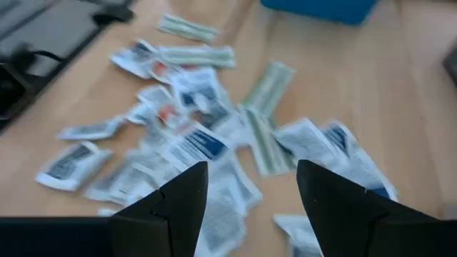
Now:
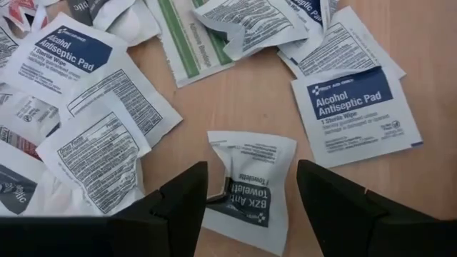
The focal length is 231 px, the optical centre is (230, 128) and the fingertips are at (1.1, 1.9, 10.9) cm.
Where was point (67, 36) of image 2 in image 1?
[202, 136]
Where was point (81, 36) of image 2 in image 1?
[210, 137]
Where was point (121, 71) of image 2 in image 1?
[231, 162]
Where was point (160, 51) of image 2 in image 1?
[250, 153]
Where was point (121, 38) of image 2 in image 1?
[231, 142]
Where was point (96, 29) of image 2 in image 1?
[217, 134]
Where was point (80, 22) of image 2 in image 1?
[208, 129]
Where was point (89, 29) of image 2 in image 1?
[213, 134]
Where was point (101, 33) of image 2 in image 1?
[221, 137]
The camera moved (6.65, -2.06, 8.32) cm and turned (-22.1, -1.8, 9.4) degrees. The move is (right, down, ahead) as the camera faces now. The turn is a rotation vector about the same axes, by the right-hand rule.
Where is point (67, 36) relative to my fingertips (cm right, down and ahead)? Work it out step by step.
In image 1: (202, 136)
Lens distortion: small
Without the rotation = (202, 136) rotated by (22.1, 1.8, -9.4) degrees = (202, 48)
Disparity in x = 202 − 67 = 135 px
Pixels from centre = 202 − 230 = -28 px
Depth = (focal length × move right − pixels from centre × move ahead) ÷ disparity = (231 × 6.65 − (-28) × 8.32) ÷ 135 = (1536.15 − (-232.96)) ÷ 135 = 1769.11 ÷ 135 = 13.1 cm
Right of the camera = (x − centre x) × depth ÷ focal length = (67 − 230) × 13.1 ÷ 231 = -9.2 cm
Down from the camera = (y − centre y) × depth ÷ focal length = (36 − 128) × 13.1 ÷ 231 = -5.2 cm
From the fingertips = (right, down, depth) − fingertips = (-9.2, -5.2, 13.1) − (1.1, 1.9, 10.9) = (-10.3, -7.1, 2.2) cm
Between the fingers? no
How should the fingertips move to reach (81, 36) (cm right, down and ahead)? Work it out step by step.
In image 1: (210, 137)
Lens distortion: small
Without the rotation = (210, 137) rotated by (22.1, 1.8, -9.4) degrees = (211, 48)
Disparity in x = 211 − 81 = 130 px
Pixels from centre = 211 − 230 = -19 px
Depth = (focal length × move right − pixels from centre × move ahead) ÷ disparity = (231 × 6.65 − (-19) × 8.32) ÷ 130 = (1536.15 − (-158.08)) ÷ 130 = 1694.23 ÷ 130 = 13.0 cm
Right of the camera ≈ -8.5 cm
Down from the camera ≈ -5.3 cm
From the fingertips = (right, down, depth) − fingertips = (-8.5, -5.3, 13.0) − (1.1, 1.9, 10.9) = (-9.6, -7.2, 2.1) cm
Between the fingers? no
